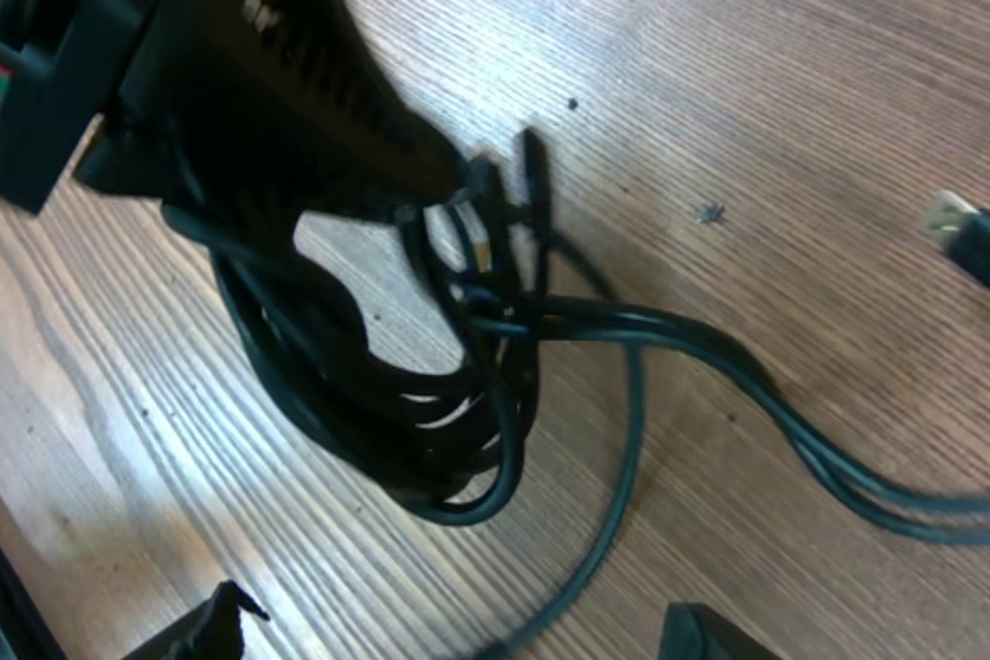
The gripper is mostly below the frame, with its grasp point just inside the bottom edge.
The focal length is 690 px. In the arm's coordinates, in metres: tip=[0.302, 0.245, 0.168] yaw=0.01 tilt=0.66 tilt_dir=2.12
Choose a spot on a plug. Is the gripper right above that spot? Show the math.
Plug: at (965, 231)
Spot straight below the gripper: (638, 533)
Offset right in the image ≈ 0.107 m
Offset up in the image ≈ 0.100 m
Image right, in the arm's axes = (cos(yaw), sin(yaw)) = (cos(0.01), sin(0.01)) = (1.000, 0.010)
Image up, in the arm's axes = (-sin(yaw), cos(yaw)) = (-0.010, 1.000)
Move = offset right × image right + offset up × image up = 0.107 × (1.000, 0.010) + 0.100 × (-0.010, 1.000) = (0.106, 0.101) m
Target = tip + move = (0.302, 0.245) + (0.106, 0.101) = (0.408, 0.346) m
Length of the move = √(0.106² + 0.101²) = 0.146 m
Lined up (within 0.02 m)? 0.146 ≥ 0.02, so no
